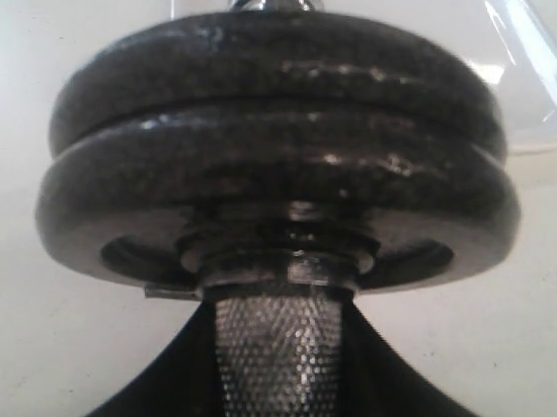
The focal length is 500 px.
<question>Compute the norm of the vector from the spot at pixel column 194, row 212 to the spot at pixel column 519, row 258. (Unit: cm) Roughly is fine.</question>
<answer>16</answer>
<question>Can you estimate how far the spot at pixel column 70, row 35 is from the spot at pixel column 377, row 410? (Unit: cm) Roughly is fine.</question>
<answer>25</answer>
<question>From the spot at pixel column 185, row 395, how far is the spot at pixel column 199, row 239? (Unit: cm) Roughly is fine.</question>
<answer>2</answer>
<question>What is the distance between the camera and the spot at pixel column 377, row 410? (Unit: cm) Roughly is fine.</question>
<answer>7</answer>
